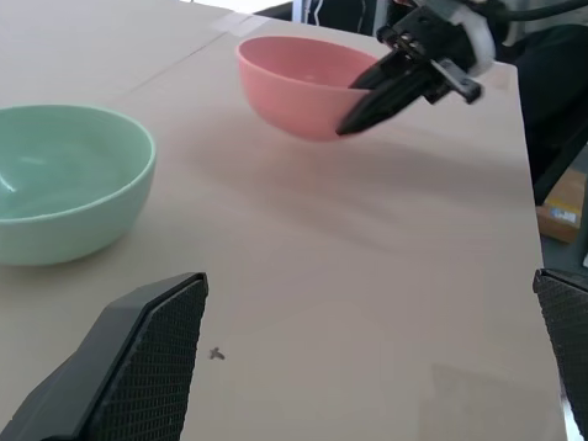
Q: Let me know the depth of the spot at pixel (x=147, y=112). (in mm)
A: 453 mm.
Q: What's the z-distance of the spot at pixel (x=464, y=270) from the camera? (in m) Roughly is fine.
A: That's 0.31 m.
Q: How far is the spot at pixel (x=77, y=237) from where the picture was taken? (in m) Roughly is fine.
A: I'd say 0.27 m.
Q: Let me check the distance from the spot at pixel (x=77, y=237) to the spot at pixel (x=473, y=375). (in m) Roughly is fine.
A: Close to 0.22 m.
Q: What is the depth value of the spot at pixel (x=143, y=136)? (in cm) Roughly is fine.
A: Close to 31 cm.
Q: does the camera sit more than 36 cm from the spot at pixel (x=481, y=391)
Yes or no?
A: No
